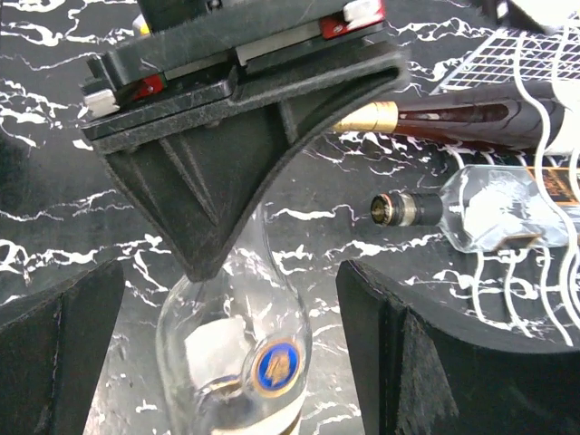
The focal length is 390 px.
Q1. How much further along its pointing direction must the tool tip go to reach the level of the wine bottle at (492,215) (centimetres)?
A1. 14.3 cm more.

Q2. Would the gripper have to move left or right to meet the wine bottle at (492,215)?
A2. For the wine bottle at (492,215), it's right.

Q3. How much approach distance remains between the fingertips and the black cap at (399,208) (centimetres)?
A3. Estimated 13.7 cm.

Q4. quick check: the black cap at (399,208) left or right of the tool tip
A4. right

